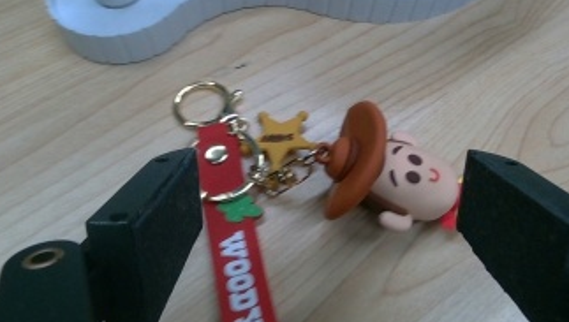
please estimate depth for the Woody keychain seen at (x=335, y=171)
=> Depth: 121mm.
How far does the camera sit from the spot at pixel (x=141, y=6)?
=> 164mm from the camera.
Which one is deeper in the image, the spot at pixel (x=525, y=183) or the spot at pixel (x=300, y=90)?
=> The spot at pixel (x=300, y=90), by depth.
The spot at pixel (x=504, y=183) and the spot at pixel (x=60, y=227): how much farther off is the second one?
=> Around 56mm, I think.
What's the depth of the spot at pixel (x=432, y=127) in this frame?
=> It's 157mm away.
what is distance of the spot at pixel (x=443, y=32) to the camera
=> I'd estimate 182mm.
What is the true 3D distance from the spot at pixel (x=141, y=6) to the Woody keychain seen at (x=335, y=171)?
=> approx 113mm
